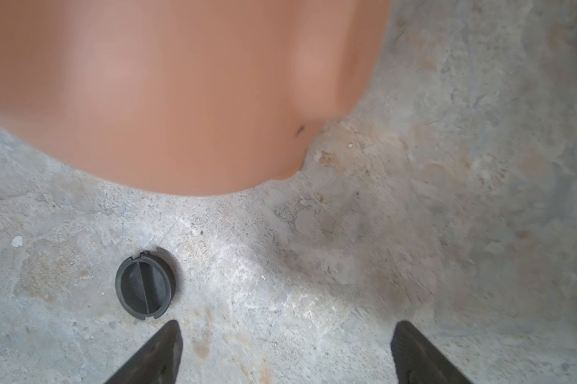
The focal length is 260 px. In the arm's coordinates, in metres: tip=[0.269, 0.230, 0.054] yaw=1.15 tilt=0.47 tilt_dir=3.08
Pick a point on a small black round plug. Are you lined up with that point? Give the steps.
Small black round plug: pixel (144, 286)
Spot straight below the gripper: (300, 287)
Error right in the image ≈ -0.089 m
Error up in the image ≈ -0.005 m
Image right, in the arm's axes = (cos(yaw), sin(yaw)) = (cos(1.15), sin(1.15)) = (0.408, 0.913)
Image up, in the arm's axes = (-sin(yaw), cos(yaw)) = (-0.913, 0.408)
Move = error right × image right + error up × image up = -0.089 × (0.408, 0.913) + (-0.005) × (-0.913, 0.408) = (-0.032, -0.083) m
Target = tip + move = (0.269, 0.230) + (-0.032, -0.083) = (0.237, 0.147) m
Distance to move = √((-0.032)² + (-0.083)²) = 0.089 m
Lined up (within 0.02 m)? 0.089 ≥ 0.02, so no
